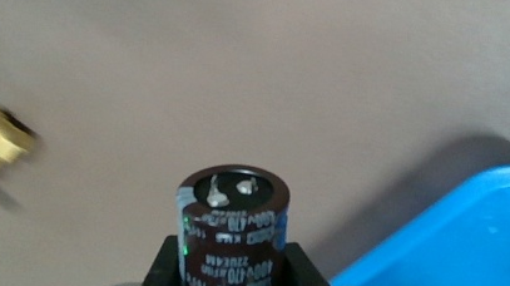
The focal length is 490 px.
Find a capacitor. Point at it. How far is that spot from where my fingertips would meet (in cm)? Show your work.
Where the fingertips would meet: pixel (235, 280), depth ≈ 16.4 cm
Capacitor: pixel (232, 205), depth ≈ 12.3 cm
Ahead = object depth - fingertip depth = 12.3 - 16.4 = -4.1 cm
Right of the fingertips ≈ 0.2 cm
Down from the fingertips ≈ -3.5 cm
Total distance = √(ahead² + right² + down²) = √((-4.1)² + 0.2² + (-3.5)²) = 5.4 cm
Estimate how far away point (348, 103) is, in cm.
31.0
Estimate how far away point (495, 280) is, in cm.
33.0
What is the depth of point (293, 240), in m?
0.346
